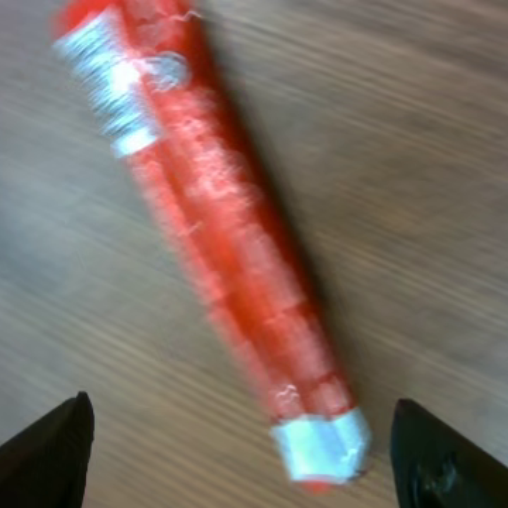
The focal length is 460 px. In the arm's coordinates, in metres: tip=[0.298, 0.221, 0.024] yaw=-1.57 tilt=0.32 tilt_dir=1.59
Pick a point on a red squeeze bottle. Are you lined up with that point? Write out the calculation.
Red squeeze bottle: at (130, 43)
Spot straight below the gripper: (276, 341)
Error right in the image ≈ -0.038 m
Error up in the image ≈ 0.071 m
Image right, in the arm's axes = (cos(yaw), sin(yaw)) = (cos(-1.57), sin(-1.57)) = (0.001, -1.000)
Image up, in the arm's axes = (-sin(yaw), cos(yaw)) = (1.000, 0.001)
Move = error right × image right + error up × image up = -0.038 × (0.001, -1.000) + 0.071 × (1.000, 0.001) = (0.071, 0.038) m
Target = tip + move = (0.298, 0.221) + (0.071, 0.038) = (0.369, 0.259) m
Distance to move = √(0.071² + 0.038²) = 0.081 m
Lined up (within 0.02 m)? 0.081 ≥ 0.02, so no
